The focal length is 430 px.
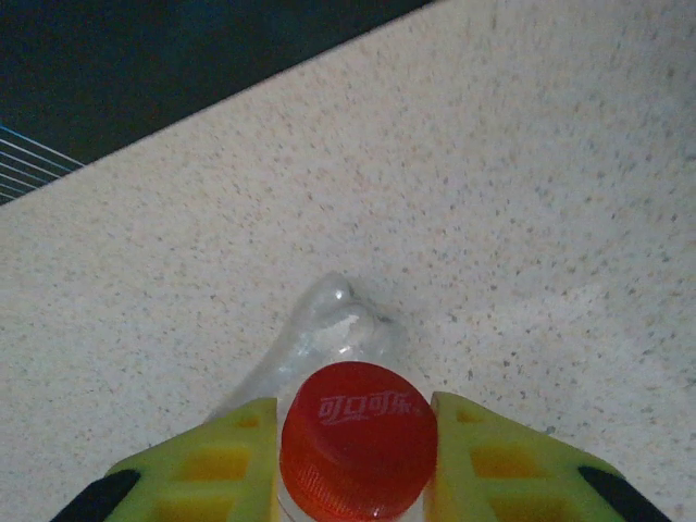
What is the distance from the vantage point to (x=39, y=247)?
16.63 inches

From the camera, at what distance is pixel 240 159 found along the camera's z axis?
33.8cm

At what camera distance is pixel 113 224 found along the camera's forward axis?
0.38 m

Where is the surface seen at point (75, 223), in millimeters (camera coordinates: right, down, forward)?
(-264, -40, 407)

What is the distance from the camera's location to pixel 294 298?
0.956 feet

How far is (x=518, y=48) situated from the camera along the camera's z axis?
0.866 feet

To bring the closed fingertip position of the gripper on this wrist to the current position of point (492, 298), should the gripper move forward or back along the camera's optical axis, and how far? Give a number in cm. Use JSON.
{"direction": "forward", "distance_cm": 14.7}

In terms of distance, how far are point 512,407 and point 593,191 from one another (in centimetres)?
12.4

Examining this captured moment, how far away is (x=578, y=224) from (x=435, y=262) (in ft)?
0.26

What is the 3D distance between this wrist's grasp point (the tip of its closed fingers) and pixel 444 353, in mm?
161

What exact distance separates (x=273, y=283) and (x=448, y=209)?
13.0cm

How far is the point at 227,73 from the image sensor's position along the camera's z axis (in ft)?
1.09

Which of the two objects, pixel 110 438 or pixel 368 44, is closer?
pixel 368 44

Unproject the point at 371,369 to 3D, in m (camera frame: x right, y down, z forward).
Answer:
(0.005, 0.023, 0.093)

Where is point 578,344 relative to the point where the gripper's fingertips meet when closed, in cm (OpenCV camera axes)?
(11.6, 0.6, 12.5)

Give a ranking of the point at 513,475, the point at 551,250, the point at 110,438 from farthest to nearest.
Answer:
the point at 110,438, the point at 551,250, the point at 513,475

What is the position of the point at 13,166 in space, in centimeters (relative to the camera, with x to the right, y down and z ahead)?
(-32.4, -9.5, 40.7)

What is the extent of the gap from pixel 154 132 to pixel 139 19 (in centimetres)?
12.1

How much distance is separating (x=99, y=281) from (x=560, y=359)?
0.37 meters

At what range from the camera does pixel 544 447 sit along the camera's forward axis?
0.07 metres

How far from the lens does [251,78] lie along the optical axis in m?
0.34

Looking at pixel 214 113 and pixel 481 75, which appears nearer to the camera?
pixel 481 75

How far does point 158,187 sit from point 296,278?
169 mm

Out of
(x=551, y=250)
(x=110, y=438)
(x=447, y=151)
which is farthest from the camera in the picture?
(x=110, y=438)

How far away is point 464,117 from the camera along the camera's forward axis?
269 mm

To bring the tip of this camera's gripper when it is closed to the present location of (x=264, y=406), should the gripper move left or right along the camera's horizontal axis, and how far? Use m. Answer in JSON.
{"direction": "left", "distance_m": 0.019}

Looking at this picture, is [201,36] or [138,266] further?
[138,266]
